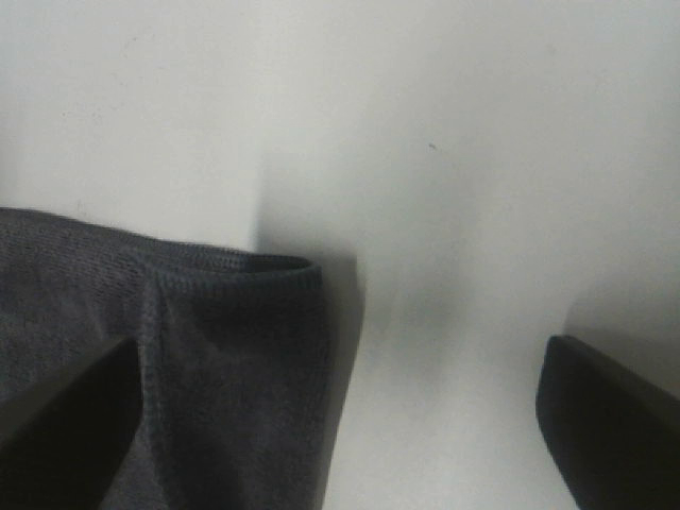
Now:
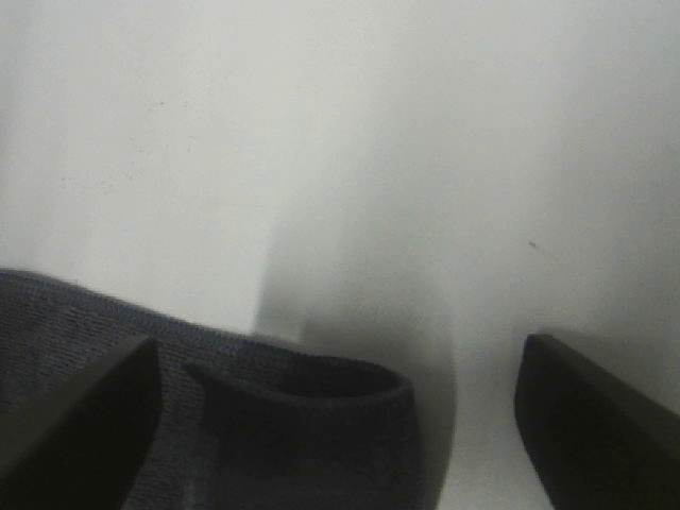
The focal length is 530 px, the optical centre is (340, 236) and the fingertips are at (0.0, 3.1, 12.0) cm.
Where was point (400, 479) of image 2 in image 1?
[304, 344]
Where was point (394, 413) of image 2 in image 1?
[292, 287]
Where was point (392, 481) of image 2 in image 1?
[297, 345]
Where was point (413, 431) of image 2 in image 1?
[313, 305]
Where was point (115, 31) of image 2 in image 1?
out of view
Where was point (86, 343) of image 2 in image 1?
[73, 255]
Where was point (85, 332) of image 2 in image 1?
[73, 245]
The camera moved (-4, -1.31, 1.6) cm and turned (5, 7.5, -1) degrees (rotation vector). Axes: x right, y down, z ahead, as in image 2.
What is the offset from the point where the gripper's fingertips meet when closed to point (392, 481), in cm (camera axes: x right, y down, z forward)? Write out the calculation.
Match in image 1: (297, 345)
Lens distortion: small
Without the rotation = (297, 345) rotated by (-5, -7.5, 1) degrees = (222, 396)
Disparity in x = 222 − 392 = -170 px
Pixels from centre = 222 − 340 = -118 px
Depth = (focal length × move right − pixels from centre × move ahead) ÷ disparity = (530 × (-4) − (-118) × 1.6) ÷ (-170) = (-2120 − (-188.8)) ÷ (-170) = -1931.2 ÷ (-170) = 11.4 cm
Right of the camera = (x − centre x) × depth ÷ focal length = (392 − 340) × 11.4 ÷ 530 = 1.1 cm
Down from the camera = (y − centre y) × depth ÷ focal length = (481 − 236) × 11.4 ÷ 530 = 5.3 cm
Offset = (right, down, depth) − fingertips = (1.1, 5.3, 11.4) − (0.0, 3.1, 12.0) = (1.1, 2.2, -0.6) cm
Between the fingers? maybe
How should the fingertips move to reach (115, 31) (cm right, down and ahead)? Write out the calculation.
Match in image 1: out of view, so can't triangulate
Depth by eye ≈ 17.6 cm
Right of the camera = (x − centre x) × depth ÷ focal length = (115 − 340) × 17.6 ÷ 530 = -7.5 cm
Down from the camera = (y − centre y) × depth ÷ focal length = (31 − 236) × 17.6 ÷ 530 = -6.8 cm
Offset = (right, down, depth) − fingertips = (-7.5, -6.8, 17.6) − (0.0, 3.1, 12.0) = (-7.5, -9.9, 5.6) cm
Between the fingers? no
